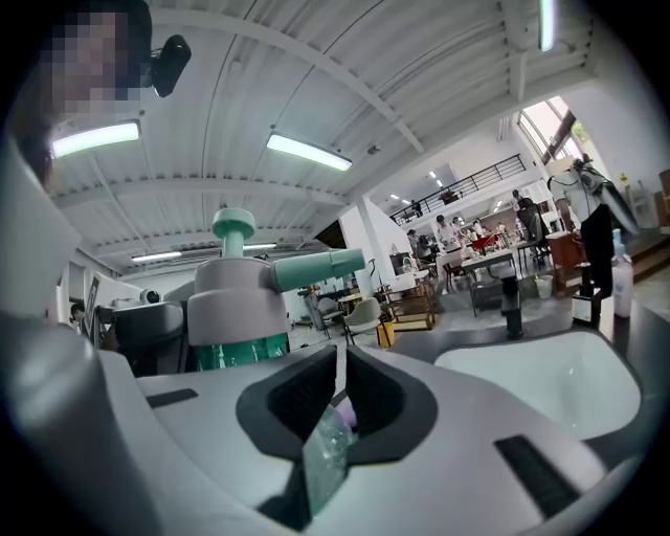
Tell me how far into the scene the spot at [387, 303] sits, measured from the camera.
(A) 282 cm
(B) 134 cm
A
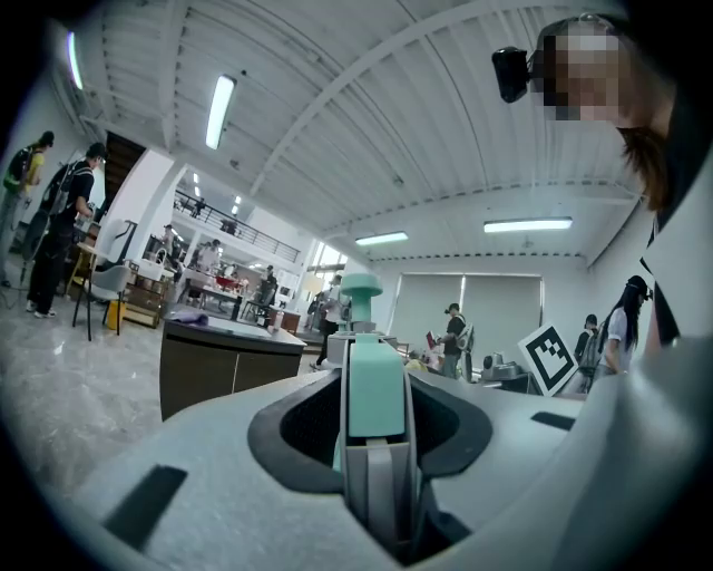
Tell me how far into the scene the spot at [392, 263] sits, measured from the camera.
(A) 281 cm
(B) 157 cm
(C) 88 cm
(D) 503 cm
D
